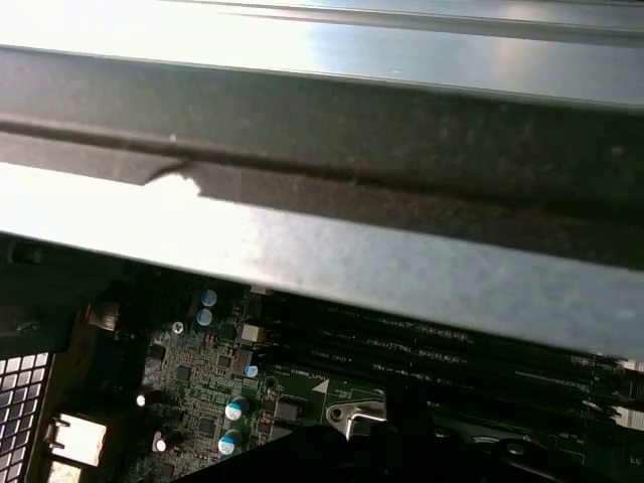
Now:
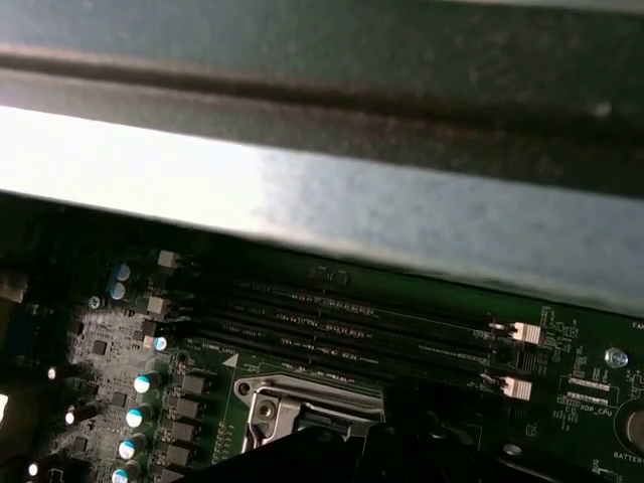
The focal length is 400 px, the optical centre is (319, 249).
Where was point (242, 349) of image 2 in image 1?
[332, 375]
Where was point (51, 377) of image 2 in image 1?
[141, 405]
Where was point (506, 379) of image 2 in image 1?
[618, 409]
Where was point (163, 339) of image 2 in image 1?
[255, 367]
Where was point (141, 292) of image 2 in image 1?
[224, 317]
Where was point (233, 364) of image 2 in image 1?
[324, 390]
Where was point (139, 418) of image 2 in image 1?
[231, 445]
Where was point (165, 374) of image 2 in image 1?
[253, 400]
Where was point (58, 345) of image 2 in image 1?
[141, 370]
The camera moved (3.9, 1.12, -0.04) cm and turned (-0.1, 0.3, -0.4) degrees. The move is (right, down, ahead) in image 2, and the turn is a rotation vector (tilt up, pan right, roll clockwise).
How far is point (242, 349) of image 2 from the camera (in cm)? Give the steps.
Match in image 1: (332, 375)
Lens distortion: small
With the camera's turn undone = (332, 375) rotated by (0.1, -0.3, 0.4) degrees = (329, 374)
Parallax in x = 329 − 242 = 87 px
Pixels from centre = 329 − 319 = 10 px
Depth = (focal length × move right − pixels from centre × move ahead) ÷ parallax = (400 × 3.9 − 10 × (-0.04)) ÷ 87 = (1560 − (-0.4)) ÷ 87 = 1560.4 ÷ 87 = 17.9 cm
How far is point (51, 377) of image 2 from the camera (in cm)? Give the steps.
Match in image 1: (141, 405)
Lens distortion: small
With the camera's turn undone = (141, 405) rotated by (0.1, -0.3, 0.4) degrees = (138, 403)
Parallax in x = 138 − 51 = 87 px
Pixels from centre = 138 − 319 = -181 px
Depth = (focal length × move right − pixels from centre × move ahead) ÷ parallax = (400 × 3.9 − (-181) × (-0.04)) ÷ 87 = (1560 − 7.24) ÷ 87 = 1552.76 ÷ 87 = 17.8 cm
